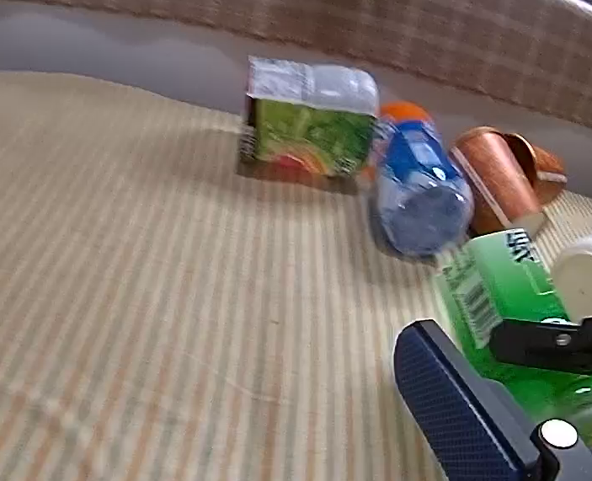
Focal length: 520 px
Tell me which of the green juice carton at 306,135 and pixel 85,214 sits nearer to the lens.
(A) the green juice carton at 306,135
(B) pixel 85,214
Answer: (B)
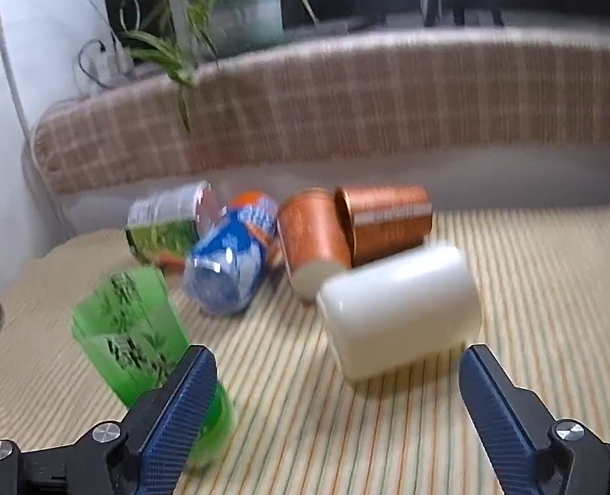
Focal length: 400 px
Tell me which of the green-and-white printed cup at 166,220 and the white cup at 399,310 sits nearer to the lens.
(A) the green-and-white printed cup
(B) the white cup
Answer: (B)
